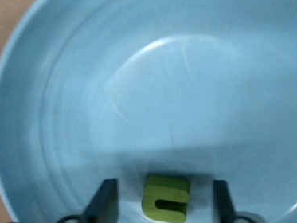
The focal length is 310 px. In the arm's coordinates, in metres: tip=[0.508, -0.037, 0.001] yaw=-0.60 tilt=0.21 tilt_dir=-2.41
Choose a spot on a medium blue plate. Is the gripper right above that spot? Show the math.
Medium blue plate: at (244, 16)
Where the gripper would land: (164, 207)
Gap right in the image: about 0.039 m
Gap up in the image: about 0.098 m
Image right, in the arm's axes = (cos(yaw), sin(yaw)) = (cos(-0.60), sin(-0.60)) = (0.825, -0.565)
Image up, in the arm's axes = (-sin(yaw), cos(yaw)) = (0.565, 0.825)
Move = gap right * image right + gap up * image up = 0.039 * (0.825, -0.565) + 0.098 * (0.565, 0.825) = (0.088, 0.059) m
New position = tip + move = (0.508, -0.037) + (0.088, 0.059) = (0.596, 0.022) m
Distance to move = sqrt(0.088^2 + 0.059^2) = 0.106 m
Lined up (within 0.02 m)? 0.106 >= 0.02, so no
